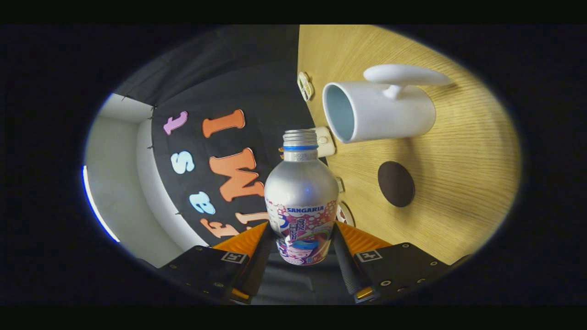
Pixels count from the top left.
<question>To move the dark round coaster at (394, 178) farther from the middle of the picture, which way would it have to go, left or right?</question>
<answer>right</answer>
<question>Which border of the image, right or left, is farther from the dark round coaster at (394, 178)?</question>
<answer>left</answer>
